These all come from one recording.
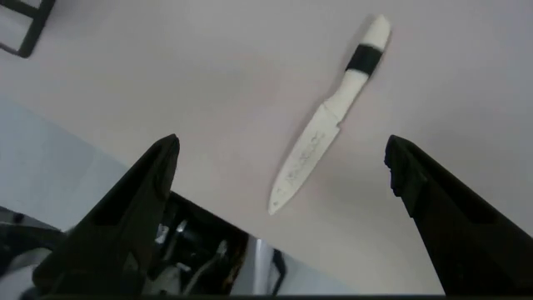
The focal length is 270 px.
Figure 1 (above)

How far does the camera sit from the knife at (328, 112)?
239 mm

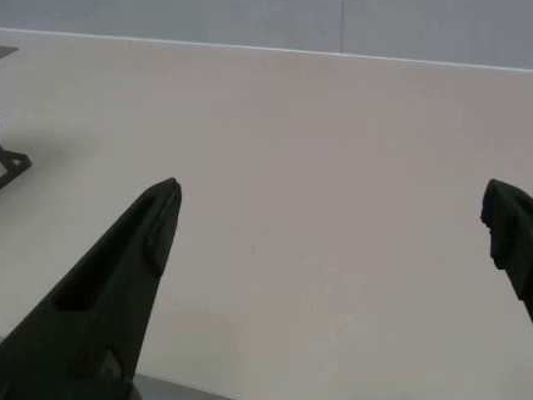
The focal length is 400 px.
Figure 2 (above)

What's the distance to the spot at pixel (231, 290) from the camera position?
337 mm

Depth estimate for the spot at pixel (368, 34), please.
649 mm

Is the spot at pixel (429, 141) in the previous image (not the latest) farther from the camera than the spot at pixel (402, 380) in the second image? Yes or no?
no

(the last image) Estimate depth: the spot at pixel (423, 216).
376 mm

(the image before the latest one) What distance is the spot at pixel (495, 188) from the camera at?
223 mm

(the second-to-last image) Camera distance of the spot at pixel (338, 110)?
238 mm

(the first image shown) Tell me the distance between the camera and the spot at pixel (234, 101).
256 mm

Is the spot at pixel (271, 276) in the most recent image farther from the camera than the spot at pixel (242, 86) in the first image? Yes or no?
yes

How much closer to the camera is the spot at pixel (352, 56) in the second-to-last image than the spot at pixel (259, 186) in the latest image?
192 mm

